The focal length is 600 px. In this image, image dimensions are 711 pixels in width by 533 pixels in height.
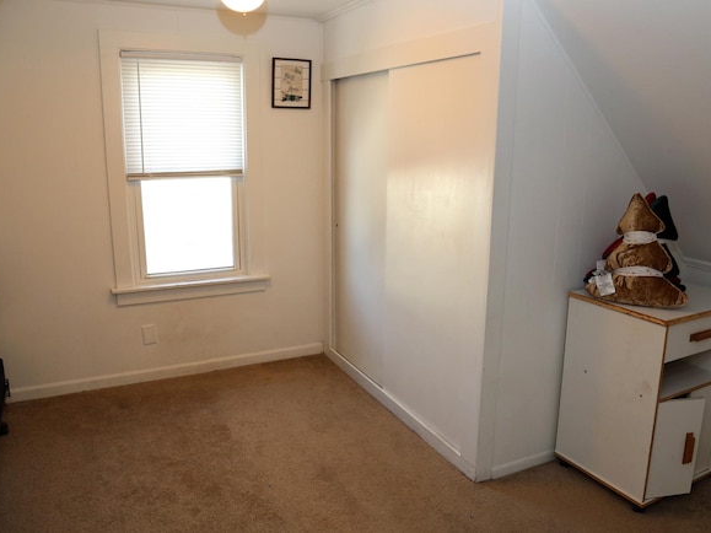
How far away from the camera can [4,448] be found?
2.90 meters

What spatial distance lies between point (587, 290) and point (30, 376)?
299 cm

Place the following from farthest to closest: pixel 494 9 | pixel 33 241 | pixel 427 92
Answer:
pixel 33 241 → pixel 427 92 → pixel 494 9

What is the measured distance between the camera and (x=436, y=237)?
279 centimetres

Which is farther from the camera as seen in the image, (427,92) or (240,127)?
(240,127)

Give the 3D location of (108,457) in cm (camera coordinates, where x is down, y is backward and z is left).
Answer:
(90, -286, 116)

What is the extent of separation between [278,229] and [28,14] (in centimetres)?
176

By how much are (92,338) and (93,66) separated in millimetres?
1519

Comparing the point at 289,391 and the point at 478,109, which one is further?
the point at 289,391

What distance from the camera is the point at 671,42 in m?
2.03

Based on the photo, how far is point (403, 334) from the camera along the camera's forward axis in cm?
316

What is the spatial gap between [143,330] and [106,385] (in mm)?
376

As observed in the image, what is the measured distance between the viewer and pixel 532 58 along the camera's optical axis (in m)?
2.36

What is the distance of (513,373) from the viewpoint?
2640 mm

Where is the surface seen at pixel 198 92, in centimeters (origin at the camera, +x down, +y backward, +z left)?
(-101, -354, 92)

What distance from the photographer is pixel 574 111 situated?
251 cm

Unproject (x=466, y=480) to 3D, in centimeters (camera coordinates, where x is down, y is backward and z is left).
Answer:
(95, -268, -49)

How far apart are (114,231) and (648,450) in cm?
289

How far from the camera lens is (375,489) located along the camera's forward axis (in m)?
2.62

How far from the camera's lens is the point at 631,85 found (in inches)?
91.6

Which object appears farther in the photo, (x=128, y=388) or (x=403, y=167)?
(x=128, y=388)

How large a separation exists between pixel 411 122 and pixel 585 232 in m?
0.95

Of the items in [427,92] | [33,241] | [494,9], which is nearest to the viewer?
[494,9]
